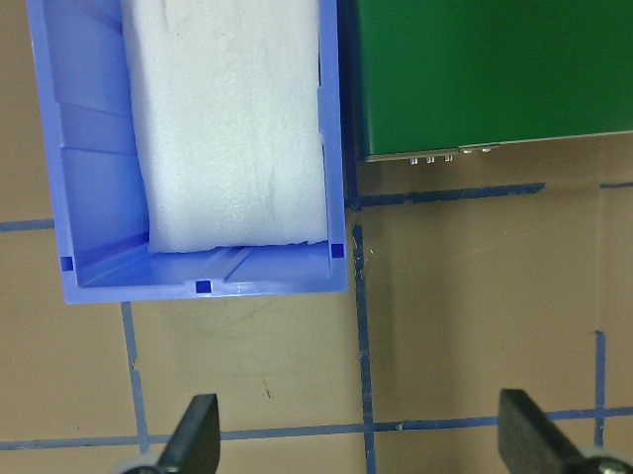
Measure how far pixel (465,136) and pixel (231,382) are from each other. In cm, please.
Measured point to point, pixel (465,136) and pixel (231,382) are 33.3cm apart.
I need to know which is nearer the camera, pixel (544,211) or pixel (465,136).
In the comparison between pixel (544,211) and pixel (465,136), the closer to the camera is pixel (465,136).
I'd like the distance from the camera to pixel (373,407). In cm, please.
The distance between the camera and pixel (373,407) comes out to 48.2cm.
Estimate, in the real 3D scene, the distance from pixel (373,407) to pixel (552,245). In cm, please.
The estimated distance from pixel (552,245) to pixel (373,407) is 24.5cm.
Distance of pixel (585,73) from camera < 24cm?
No
What's the camera's distance to pixel (231,382)? In cm, please.
Looking through the camera, pixel (231,382) is about 48.1cm away.
